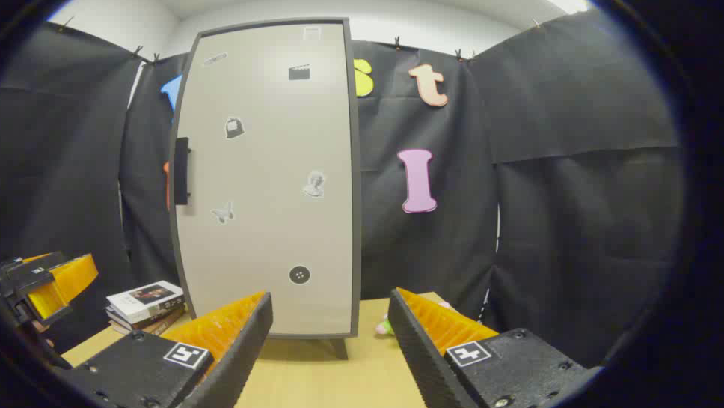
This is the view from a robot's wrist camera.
**Question:** What's the range from the camera to point 366,96, in millimetres? Format: JSON
**Answer:** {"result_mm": 1019}

**Question:** When you look at this picture and think about how far things are from the camera, which would you say is nearer, point 392,242 or point 302,68? Format: JSON
**Answer:** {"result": "point 302,68"}

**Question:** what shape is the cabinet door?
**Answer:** a tall rectangle

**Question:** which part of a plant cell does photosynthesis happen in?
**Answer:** the chloroplast

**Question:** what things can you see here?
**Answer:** a cabinet with stickers, books, colorful letters, black curtains, a wooden table and gripper fingers

**Question:** For point 372,245 and the cabinet near 267,182, whose distance to the camera is larger? Format: JSON
**Answer:** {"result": "point 372,245"}

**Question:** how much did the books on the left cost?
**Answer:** i can't tell what they cost from a photo.

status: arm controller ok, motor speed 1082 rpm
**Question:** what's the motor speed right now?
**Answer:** the motor speed is 1082 rpm.

**Question:** farther from camera: point 230,119 or point 479,201? Format: JSON
**Answer:** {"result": "point 479,201"}

